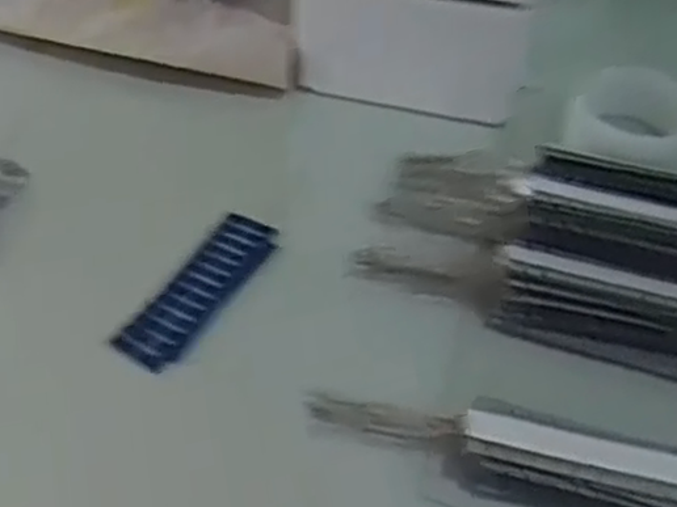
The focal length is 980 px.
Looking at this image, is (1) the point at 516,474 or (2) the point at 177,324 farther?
(2) the point at 177,324

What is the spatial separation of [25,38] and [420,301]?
427mm

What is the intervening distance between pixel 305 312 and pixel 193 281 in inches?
2.95

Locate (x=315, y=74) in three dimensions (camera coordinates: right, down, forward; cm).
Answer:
(-1.7, -13.5, 73.1)

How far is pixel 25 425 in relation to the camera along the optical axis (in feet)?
1.927

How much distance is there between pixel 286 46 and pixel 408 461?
0.356 metres

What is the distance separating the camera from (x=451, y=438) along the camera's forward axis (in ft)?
1.744

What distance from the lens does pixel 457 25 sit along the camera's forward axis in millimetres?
676

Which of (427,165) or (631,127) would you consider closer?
(427,165)

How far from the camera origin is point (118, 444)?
58.2 centimetres

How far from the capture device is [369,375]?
58.1 centimetres

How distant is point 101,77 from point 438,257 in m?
0.344

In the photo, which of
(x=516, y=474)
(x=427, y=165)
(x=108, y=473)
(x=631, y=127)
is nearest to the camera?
(x=516, y=474)

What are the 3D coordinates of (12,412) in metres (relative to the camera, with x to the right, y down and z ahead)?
(-0.199, 0.098, 0.589)

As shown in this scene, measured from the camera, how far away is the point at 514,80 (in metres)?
0.704

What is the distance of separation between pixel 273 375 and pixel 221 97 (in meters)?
0.287

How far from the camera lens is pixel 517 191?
0.617 m

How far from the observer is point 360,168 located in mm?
690

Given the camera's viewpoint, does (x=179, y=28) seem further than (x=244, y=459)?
Yes

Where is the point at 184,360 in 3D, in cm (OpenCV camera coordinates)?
(-9.2, 6.5, 58.6)

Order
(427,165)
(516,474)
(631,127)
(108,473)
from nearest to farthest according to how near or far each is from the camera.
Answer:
(516,474) < (108,473) < (427,165) < (631,127)

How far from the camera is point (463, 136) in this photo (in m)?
0.722

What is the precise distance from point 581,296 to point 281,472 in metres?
0.200
